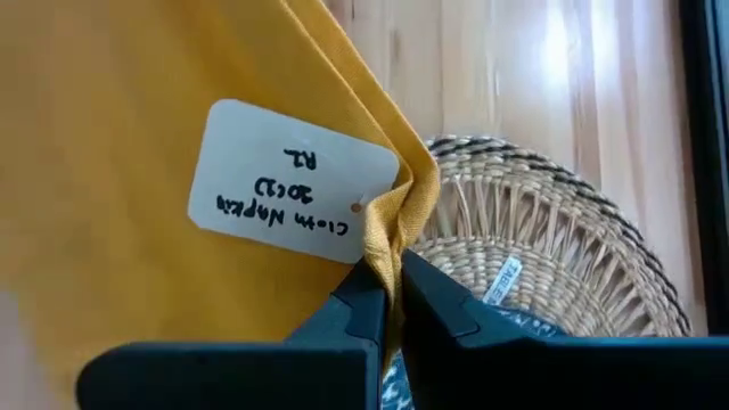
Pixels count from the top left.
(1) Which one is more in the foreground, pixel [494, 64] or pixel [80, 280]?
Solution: pixel [80, 280]
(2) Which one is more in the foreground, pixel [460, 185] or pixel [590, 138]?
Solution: pixel [460, 185]
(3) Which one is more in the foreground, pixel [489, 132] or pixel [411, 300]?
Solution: pixel [411, 300]
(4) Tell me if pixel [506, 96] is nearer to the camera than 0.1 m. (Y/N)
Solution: N
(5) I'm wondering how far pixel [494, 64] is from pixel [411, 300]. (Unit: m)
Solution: 0.242 m
